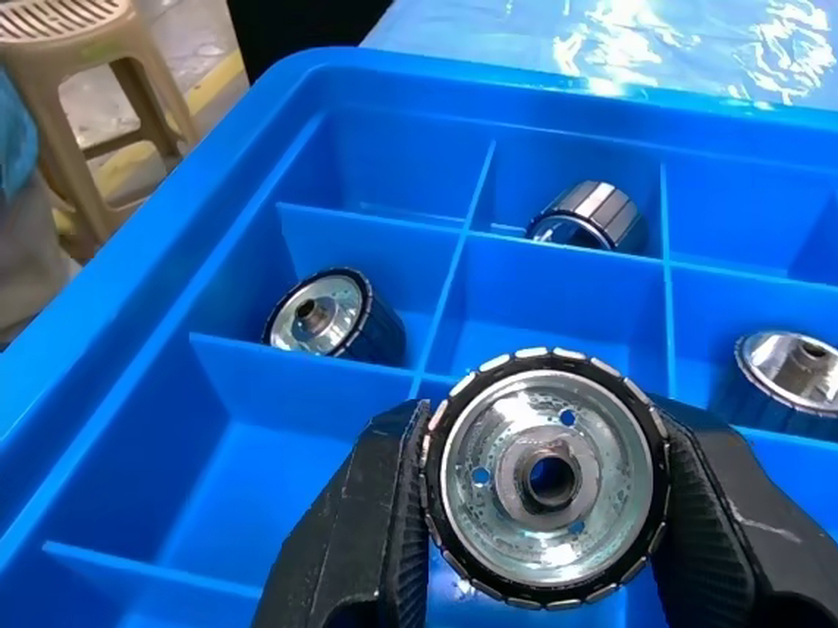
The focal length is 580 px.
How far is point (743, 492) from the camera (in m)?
0.067
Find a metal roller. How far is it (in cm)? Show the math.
Location: (546, 477)
Opposite edges: (545, 349), (545, 608)
Size in pixels = 608 - 349 = 259 px
Physical size ~ 3.6 cm
Depth = focal length * physical size / size in pixels = 580 * 3.6 / 259 = 8.1 cm
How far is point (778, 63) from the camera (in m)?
0.313
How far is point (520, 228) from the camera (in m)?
0.196
